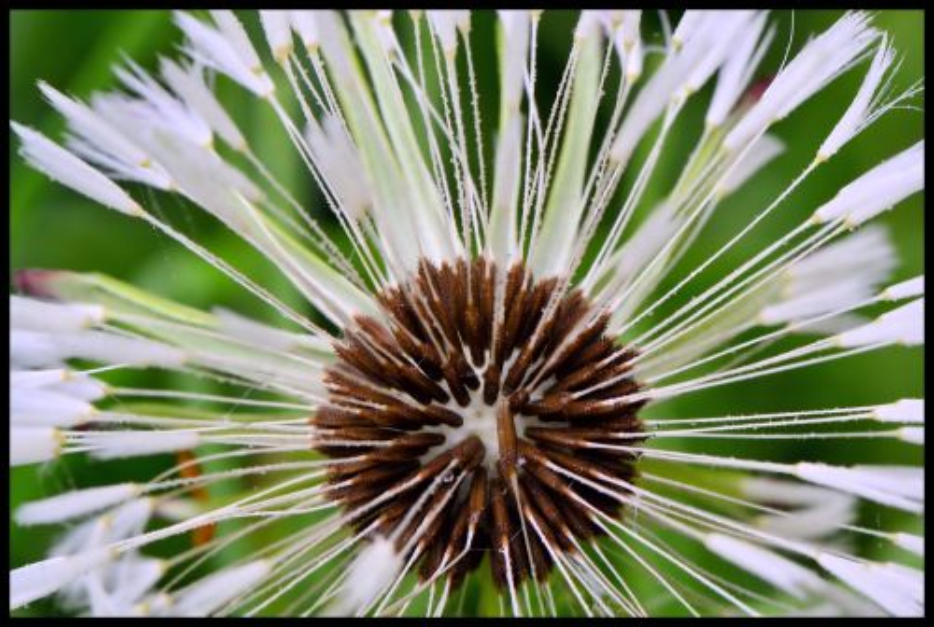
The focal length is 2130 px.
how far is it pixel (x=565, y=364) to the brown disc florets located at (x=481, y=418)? 0.004 m
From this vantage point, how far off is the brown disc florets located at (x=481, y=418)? 0.082 m
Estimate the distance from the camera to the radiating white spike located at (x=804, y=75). 0.082 m
